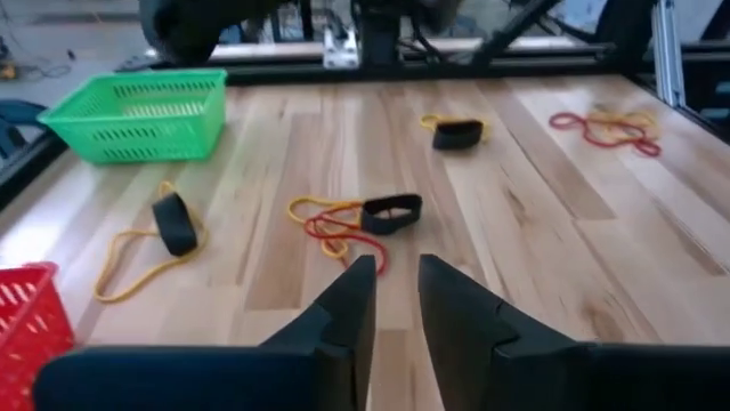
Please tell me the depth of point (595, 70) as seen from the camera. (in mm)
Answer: Roughly 545 mm from the viewpoint.
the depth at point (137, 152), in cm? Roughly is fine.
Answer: Point (137, 152) sits about 37 cm away.
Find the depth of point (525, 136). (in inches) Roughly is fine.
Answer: I'd say 16 in.
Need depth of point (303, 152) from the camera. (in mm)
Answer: The depth is 396 mm.
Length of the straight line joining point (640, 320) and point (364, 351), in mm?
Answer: It comes to 254 mm.
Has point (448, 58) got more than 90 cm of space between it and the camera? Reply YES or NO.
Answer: NO.
